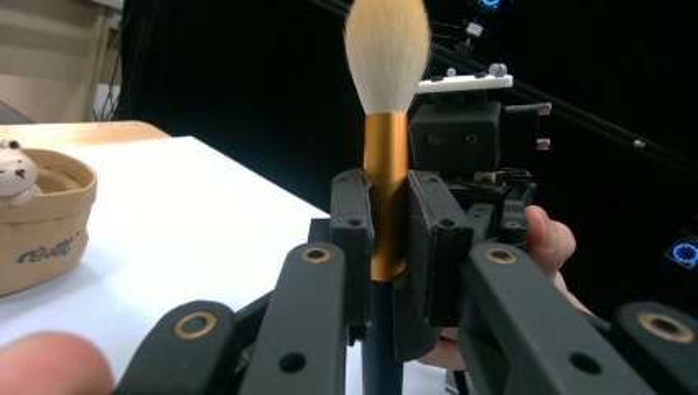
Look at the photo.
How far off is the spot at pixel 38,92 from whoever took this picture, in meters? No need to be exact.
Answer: 1.64
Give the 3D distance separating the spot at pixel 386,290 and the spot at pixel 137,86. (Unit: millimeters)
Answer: 1570
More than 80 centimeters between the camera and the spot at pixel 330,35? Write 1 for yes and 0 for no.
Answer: 1
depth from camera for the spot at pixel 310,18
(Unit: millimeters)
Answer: 1130
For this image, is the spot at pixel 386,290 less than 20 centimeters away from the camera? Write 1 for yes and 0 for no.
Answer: 1
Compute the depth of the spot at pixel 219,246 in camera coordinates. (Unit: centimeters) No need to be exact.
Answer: 39
